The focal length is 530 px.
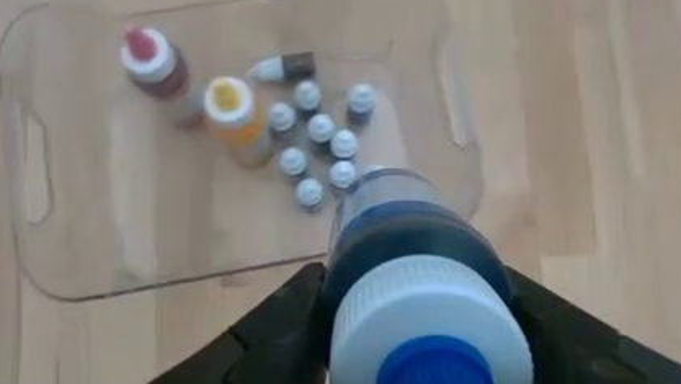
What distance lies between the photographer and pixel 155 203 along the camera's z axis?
15.40 inches

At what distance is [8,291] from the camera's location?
37.9 cm

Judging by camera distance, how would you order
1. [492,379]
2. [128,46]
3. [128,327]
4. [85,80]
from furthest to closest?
1. [85,80]
2. [128,327]
3. [128,46]
4. [492,379]

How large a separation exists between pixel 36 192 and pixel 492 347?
403 millimetres

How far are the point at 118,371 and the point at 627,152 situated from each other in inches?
16.04

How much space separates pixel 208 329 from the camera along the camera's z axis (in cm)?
37.4

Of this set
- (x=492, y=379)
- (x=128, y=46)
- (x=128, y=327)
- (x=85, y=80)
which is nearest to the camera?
(x=492, y=379)

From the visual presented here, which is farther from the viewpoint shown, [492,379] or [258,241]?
[258,241]

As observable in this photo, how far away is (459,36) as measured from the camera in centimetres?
41.7

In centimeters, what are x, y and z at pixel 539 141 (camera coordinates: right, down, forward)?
(15.3, -3.9, 40.1)

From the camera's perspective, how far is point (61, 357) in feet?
1.215

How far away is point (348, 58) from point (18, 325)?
1.002 ft

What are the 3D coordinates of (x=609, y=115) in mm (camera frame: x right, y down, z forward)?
(210, -60, 406)

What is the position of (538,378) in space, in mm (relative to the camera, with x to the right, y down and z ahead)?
(31, 29, 81)

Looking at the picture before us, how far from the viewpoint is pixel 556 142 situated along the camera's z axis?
40.1 centimetres

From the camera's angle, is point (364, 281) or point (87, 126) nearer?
point (364, 281)

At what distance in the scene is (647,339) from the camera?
37.3 cm

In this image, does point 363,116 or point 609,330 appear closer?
point 609,330

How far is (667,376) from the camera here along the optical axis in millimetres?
61

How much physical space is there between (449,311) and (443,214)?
0.028 meters

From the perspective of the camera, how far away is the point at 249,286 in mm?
380

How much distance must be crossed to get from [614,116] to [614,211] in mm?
75

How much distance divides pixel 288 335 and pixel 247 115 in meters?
0.244
